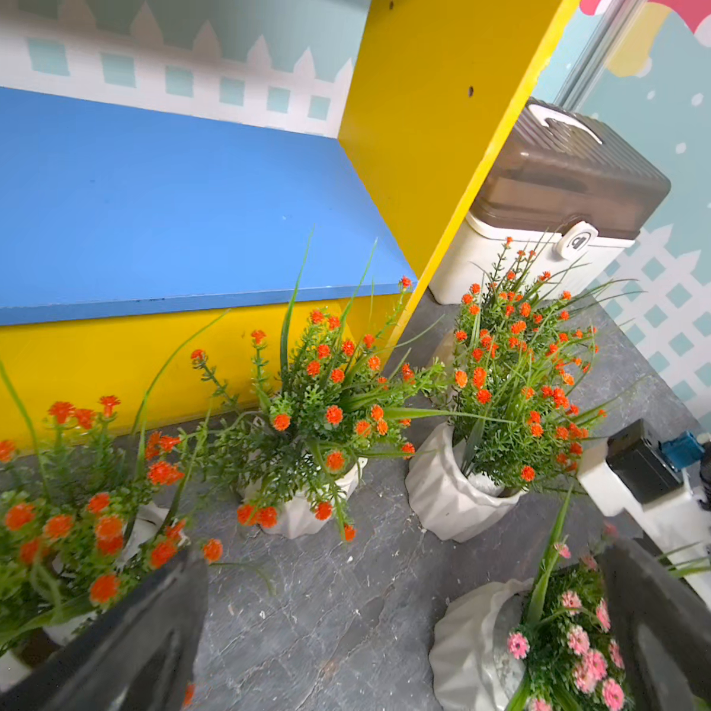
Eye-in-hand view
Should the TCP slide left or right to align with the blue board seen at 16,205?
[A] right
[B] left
B

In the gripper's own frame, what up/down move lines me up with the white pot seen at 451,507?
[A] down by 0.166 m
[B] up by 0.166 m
A

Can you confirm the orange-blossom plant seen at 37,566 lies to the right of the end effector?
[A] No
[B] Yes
A

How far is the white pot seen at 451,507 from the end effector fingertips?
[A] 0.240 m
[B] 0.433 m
A

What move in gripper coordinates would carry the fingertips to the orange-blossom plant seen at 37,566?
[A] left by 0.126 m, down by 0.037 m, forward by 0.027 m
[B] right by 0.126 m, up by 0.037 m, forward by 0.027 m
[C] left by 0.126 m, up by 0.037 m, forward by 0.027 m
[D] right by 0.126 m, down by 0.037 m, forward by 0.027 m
A

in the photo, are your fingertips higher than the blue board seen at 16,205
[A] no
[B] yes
A

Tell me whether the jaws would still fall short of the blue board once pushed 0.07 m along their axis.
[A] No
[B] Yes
B

